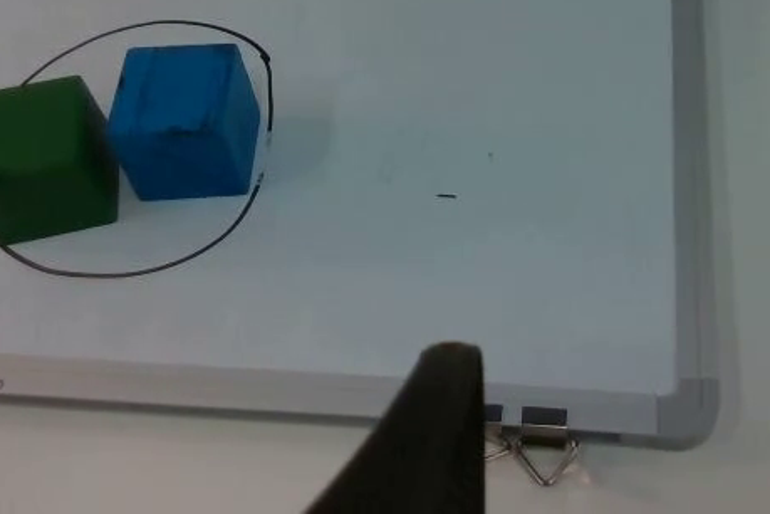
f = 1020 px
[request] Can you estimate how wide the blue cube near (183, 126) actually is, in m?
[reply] 0.070 metres wide.
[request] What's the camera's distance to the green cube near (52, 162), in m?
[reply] The green cube near (52, 162) sits about 0.428 metres away.
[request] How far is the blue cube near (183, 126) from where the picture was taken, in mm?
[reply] The depth is 432 millimetres.
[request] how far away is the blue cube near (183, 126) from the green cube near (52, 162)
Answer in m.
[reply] 0.054 metres
